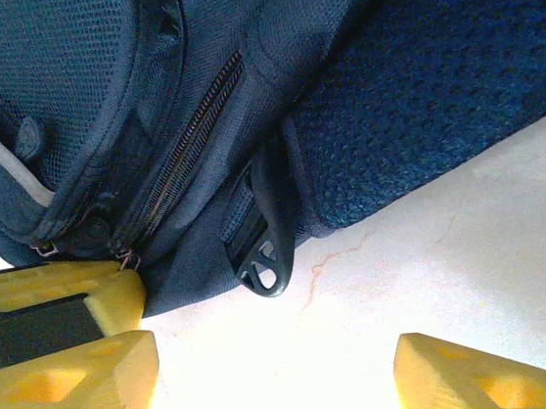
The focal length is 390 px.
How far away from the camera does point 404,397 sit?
8.8 centimetres

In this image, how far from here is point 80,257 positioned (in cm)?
17.8

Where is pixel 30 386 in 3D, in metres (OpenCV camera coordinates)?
(-0.045, 0.033, 0.069)

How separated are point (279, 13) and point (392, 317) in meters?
0.097

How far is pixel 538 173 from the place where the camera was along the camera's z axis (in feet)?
0.301

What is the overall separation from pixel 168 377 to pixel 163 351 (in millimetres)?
18

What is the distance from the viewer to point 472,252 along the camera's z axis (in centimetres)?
10.5

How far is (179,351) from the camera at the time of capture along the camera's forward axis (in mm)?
222

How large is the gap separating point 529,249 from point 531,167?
0.020 m

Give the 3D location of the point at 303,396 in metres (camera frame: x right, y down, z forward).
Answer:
(0.013, 0.082, 0.160)

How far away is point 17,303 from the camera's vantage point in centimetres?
13.6

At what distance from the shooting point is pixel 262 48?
3.91 inches

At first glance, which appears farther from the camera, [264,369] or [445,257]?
[264,369]

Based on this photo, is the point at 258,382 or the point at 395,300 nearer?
the point at 395,300

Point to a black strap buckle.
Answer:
[265, 262]

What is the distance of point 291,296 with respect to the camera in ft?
0.505

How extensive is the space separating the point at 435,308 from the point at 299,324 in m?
0.057

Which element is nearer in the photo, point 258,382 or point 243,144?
point 243,144
